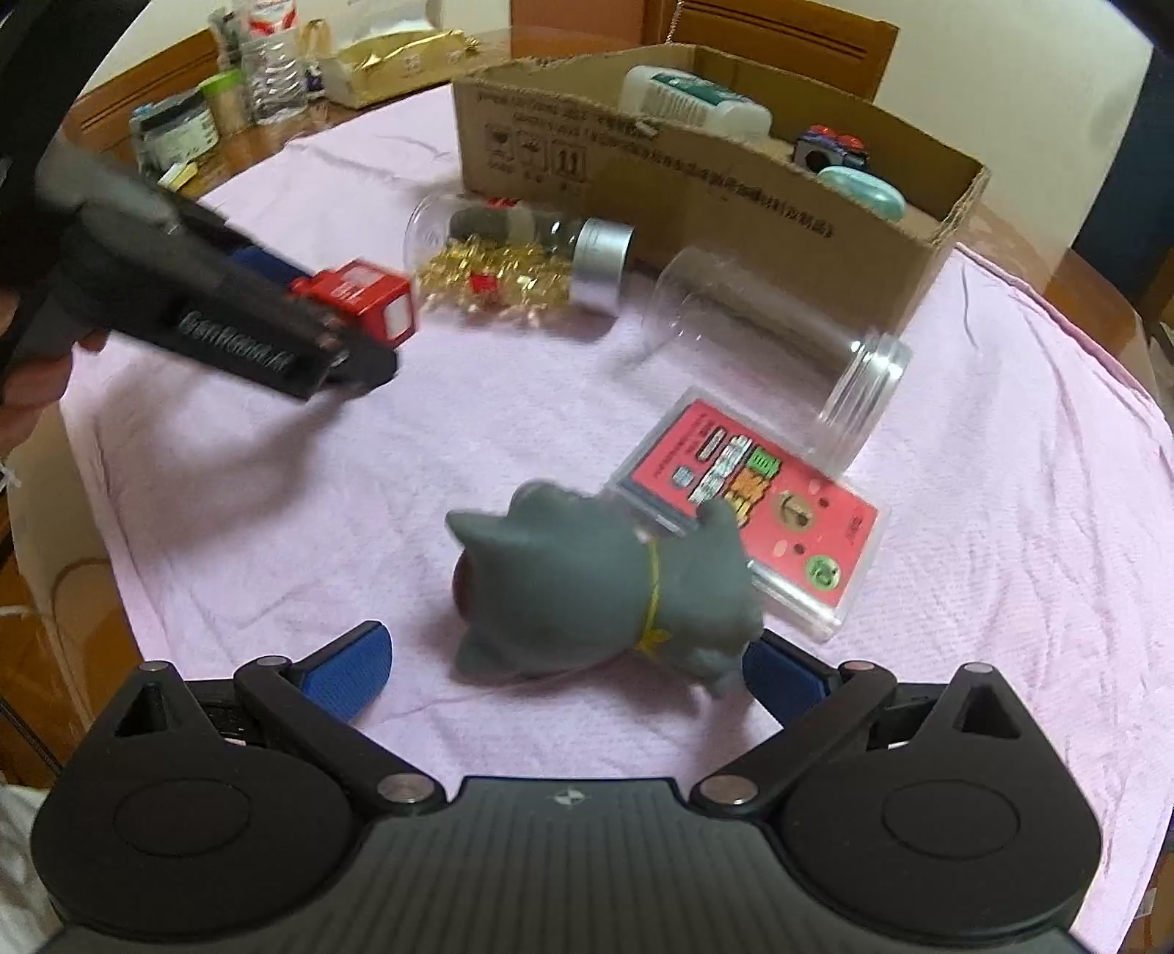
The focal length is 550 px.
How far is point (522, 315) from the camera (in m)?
0.224
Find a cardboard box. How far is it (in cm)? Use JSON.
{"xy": [544, 130], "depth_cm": 21.4}
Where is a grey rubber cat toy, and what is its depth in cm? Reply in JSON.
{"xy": [556, 584], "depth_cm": 11.2}
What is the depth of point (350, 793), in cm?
5.6
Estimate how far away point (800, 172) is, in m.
0.153
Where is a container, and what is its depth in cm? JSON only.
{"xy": [711, 306], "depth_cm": 18.2}
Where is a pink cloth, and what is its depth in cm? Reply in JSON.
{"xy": [258, 521], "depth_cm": 17.0}
